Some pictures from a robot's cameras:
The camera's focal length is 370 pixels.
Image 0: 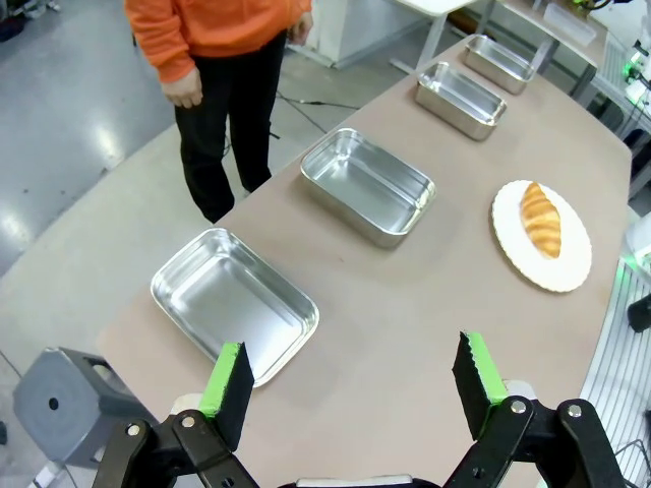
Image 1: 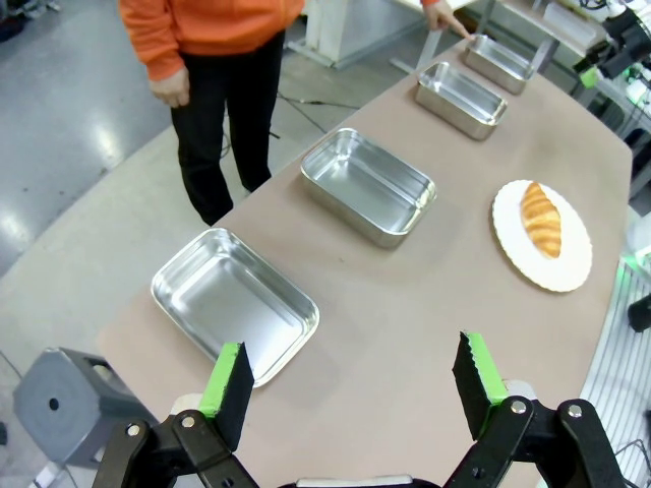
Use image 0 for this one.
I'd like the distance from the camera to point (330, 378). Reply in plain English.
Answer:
Point (330, 378) has a depth from the camera of 17.2 in.
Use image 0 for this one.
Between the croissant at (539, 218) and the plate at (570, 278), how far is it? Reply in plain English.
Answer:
The real-world distance between the plate at (570, 278) and the croissant at (539, 218) is approximately 4.7 in.
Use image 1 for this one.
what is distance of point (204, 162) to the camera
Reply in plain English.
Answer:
Point (204, 162) lies at roughly 43.6 in from the camera.
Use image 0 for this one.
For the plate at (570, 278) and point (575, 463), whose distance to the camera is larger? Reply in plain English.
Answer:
Of the plate at (570, 278) and point (575, 463), the one with the larger depth is the plate at (570, 278).
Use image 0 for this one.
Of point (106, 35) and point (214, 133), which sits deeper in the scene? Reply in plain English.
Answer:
In terms of distance to the camera, between point (106, 35) and point (214, 133) the larger belongs to point (106, 35).
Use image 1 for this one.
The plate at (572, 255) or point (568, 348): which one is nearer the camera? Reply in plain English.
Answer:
Of the plate at (572, 255) and point (568, 348), the lower depth value goes to point (568, 348).
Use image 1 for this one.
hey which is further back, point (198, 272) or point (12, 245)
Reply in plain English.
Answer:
When point (198, 272) and point (12, 245) are compared by camera distance, the farther is point (12, 245).
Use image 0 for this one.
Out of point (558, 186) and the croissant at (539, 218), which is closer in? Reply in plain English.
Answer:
Between the croissant at (539, 218) and point (558, 186), the nearer to the camera turns out to be the croissant at (539, 218).
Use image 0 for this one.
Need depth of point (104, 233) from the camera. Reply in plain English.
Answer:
The image puts point (104, 233) at a depth of 57.8 in.
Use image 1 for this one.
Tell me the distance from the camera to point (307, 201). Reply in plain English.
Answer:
Point (307, 201) appears at a camera distance of 21.7 in.
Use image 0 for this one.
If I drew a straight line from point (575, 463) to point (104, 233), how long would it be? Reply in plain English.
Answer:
Straight-line distance, point (575, 463) to point (104, 233): 69.5 in.
